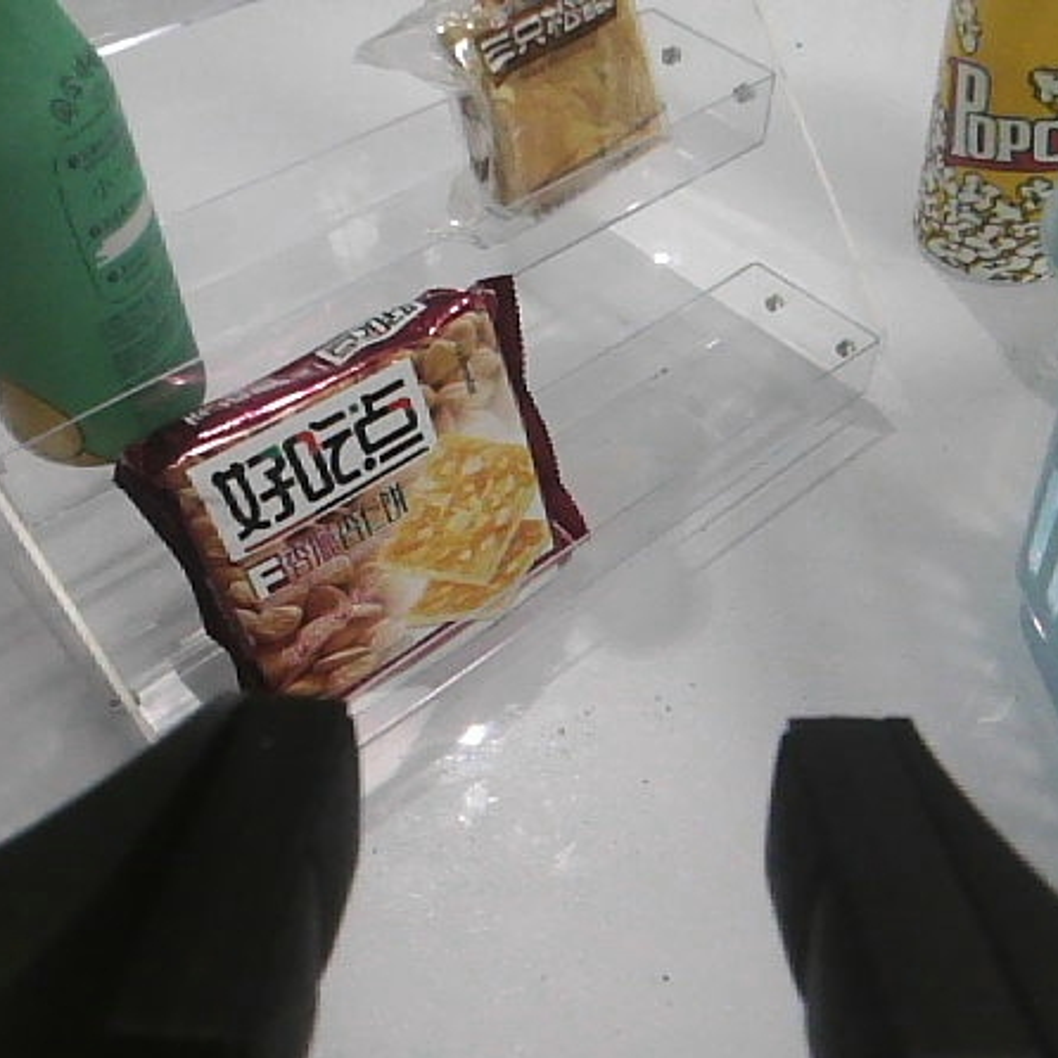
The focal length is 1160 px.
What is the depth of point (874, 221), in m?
0.628
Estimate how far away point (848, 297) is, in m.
0.588
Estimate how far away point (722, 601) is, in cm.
46.2
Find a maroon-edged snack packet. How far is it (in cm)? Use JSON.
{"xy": [354, 508], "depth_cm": 38.0}
